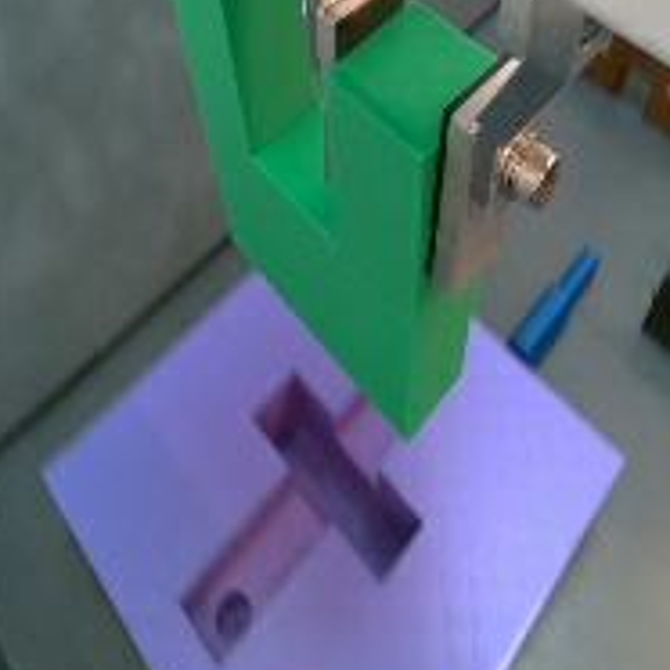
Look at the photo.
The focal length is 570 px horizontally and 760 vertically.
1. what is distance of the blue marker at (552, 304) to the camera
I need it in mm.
394mm
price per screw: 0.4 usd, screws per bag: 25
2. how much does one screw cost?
one screw costs 0.4 usd.
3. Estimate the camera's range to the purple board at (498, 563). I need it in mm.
284mm
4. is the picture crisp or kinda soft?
it's kinda soft, with fine details looking a bit blurry.
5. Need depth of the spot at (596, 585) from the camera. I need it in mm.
328mm
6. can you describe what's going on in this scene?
a metal gripper is holding a green block with a notch in it above a purple board that has a cross-like recess cut into it. a slim blue object lies on the grey surface behind the board, and there's something brown near the top right corner.
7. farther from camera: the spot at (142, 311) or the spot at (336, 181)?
the spot at (142, 311)
